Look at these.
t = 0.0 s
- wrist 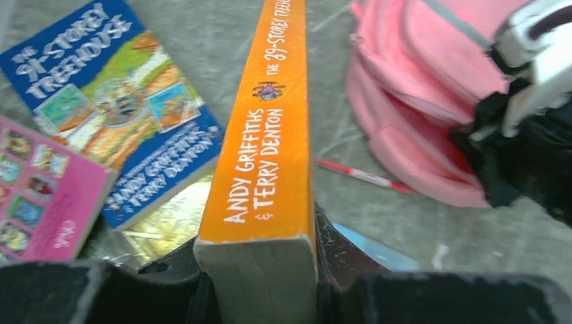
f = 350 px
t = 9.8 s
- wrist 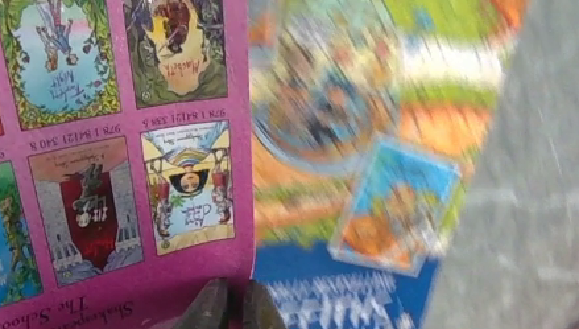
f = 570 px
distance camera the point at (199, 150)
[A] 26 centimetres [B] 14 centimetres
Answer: B
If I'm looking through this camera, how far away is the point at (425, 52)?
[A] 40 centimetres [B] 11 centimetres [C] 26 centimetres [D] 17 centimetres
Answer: D
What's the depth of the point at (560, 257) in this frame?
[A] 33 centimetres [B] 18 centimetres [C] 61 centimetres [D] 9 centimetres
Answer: A
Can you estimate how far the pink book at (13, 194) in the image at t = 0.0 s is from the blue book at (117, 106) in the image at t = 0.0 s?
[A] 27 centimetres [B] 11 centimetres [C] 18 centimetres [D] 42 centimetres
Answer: B
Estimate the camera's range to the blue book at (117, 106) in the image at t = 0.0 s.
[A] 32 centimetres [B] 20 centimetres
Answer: A
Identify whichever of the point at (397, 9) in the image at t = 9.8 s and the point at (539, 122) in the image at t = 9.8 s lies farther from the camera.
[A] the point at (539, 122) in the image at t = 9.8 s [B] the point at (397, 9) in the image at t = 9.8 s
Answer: A
